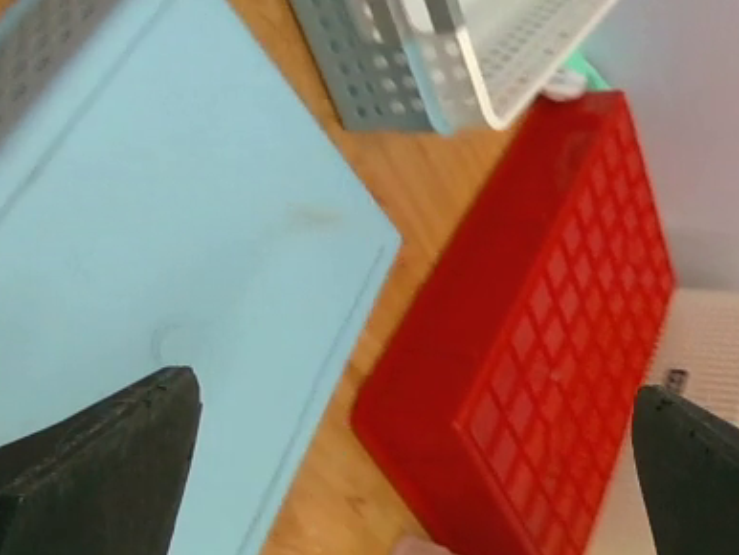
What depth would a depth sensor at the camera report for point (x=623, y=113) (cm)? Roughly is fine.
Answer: 69 cm
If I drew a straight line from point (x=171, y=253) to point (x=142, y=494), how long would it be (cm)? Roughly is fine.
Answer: 18 cm
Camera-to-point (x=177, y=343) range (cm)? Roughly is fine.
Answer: 30 cm
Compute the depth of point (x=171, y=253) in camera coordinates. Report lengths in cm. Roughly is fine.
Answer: 30 cm
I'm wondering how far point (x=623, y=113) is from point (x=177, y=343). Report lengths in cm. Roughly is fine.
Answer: 53 cm
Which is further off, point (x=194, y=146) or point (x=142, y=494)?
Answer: point (x=194, y=146)
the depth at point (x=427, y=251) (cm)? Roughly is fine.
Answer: 58 cm
